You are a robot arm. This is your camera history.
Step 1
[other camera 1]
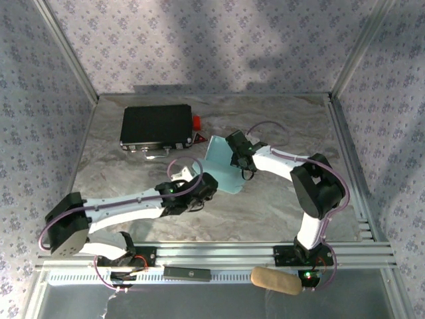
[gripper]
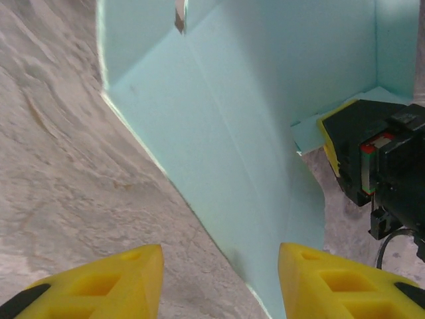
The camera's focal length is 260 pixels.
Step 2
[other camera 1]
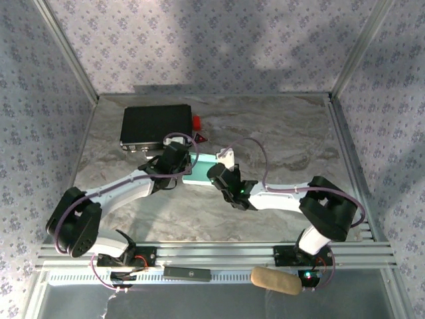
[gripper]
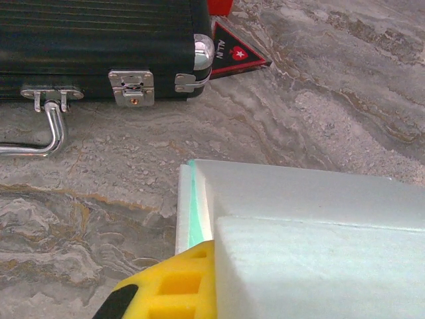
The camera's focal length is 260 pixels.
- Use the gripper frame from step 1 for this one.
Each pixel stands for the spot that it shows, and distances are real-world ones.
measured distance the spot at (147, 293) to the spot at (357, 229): 45.1cm
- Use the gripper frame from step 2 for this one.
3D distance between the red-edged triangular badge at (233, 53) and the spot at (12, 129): 18.3cm
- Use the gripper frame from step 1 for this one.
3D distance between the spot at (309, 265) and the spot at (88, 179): 13.1cm
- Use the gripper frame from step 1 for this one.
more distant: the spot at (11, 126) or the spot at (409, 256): The spot at (409, 256)
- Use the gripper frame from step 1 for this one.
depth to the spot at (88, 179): 15.3cm
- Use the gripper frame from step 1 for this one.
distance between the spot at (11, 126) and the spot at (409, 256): 71.5cm
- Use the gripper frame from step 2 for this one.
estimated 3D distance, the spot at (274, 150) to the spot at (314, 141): 4.0cm
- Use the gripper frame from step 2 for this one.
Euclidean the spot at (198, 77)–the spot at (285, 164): 10.1cm
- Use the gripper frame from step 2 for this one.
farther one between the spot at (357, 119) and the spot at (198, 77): The spot at (357, 119)
